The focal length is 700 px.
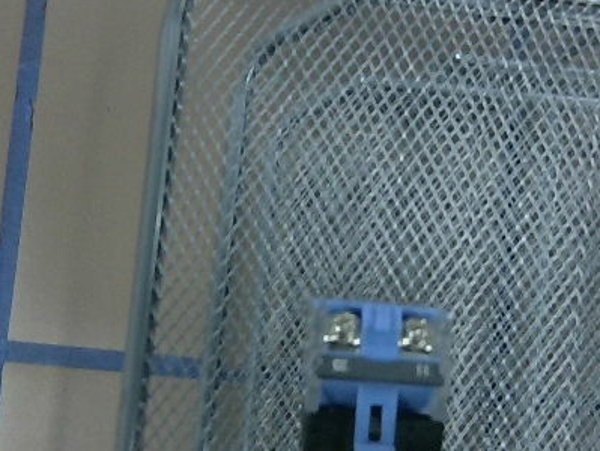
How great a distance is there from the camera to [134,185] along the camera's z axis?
1.108ft

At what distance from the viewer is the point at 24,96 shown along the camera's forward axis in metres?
0.343

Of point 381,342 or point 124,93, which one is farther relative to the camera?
point 124,93

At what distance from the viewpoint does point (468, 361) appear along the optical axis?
0.979ft

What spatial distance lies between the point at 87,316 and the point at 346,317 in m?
0.202

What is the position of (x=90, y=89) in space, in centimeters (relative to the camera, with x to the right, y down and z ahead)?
(-9.9, -6.4, 34.2)

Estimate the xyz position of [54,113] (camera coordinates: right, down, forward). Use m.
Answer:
(-0.115, -0.053, 0.342)

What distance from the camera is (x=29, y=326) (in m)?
0.333

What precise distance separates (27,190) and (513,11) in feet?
0.766

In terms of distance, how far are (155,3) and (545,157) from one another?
198 mm

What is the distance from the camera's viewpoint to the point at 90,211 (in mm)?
337

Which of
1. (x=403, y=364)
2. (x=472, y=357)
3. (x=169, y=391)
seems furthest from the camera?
(x=169, y=391)

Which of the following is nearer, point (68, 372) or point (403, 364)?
point (403, 364)

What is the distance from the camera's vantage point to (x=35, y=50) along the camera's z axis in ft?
1.130

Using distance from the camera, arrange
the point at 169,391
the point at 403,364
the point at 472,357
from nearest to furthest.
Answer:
the point at 403,364 < the point at 472,357 < the point at 169,391

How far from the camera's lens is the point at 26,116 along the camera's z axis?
34.2 centimetres

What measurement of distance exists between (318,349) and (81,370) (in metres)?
0.201

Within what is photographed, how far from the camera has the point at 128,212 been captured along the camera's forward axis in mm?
337

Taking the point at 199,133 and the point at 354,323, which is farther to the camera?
the point at 199,133

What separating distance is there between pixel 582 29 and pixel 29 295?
0.866 ft

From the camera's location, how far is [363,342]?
0.162 meters

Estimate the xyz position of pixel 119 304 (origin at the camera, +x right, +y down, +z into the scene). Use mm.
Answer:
(-84, 37, 333)

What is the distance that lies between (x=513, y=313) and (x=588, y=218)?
0.175ft
